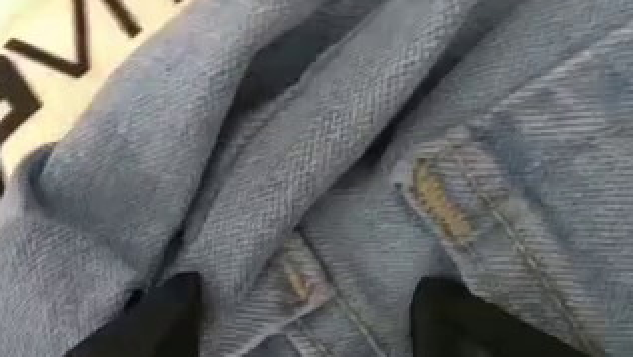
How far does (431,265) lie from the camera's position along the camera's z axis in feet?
0.40

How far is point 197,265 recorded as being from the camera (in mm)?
118

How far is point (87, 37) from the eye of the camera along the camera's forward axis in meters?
0.15

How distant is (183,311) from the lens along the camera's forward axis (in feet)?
0.28

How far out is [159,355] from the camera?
74 millimetres

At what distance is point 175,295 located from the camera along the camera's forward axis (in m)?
0.09

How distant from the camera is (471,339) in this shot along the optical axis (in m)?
0.08

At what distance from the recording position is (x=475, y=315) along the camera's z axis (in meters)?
0.09

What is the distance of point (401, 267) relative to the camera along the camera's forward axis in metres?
0.12
